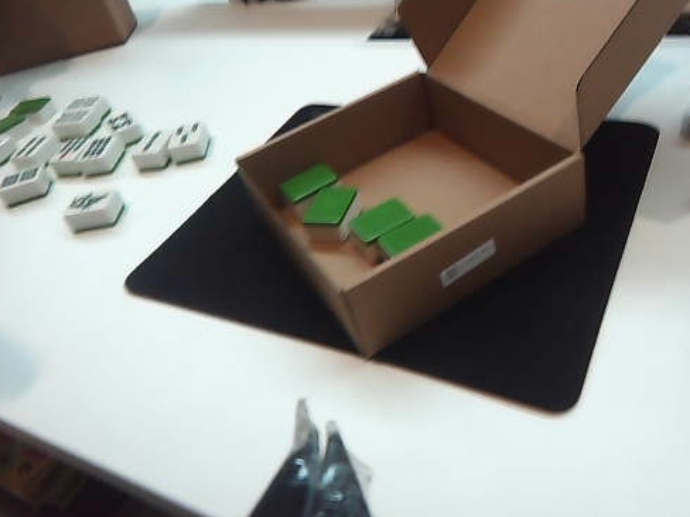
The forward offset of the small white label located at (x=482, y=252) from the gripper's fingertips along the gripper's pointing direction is 27.0 centimeters.
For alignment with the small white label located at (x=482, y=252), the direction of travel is right.
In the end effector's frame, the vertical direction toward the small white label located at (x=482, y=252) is down.
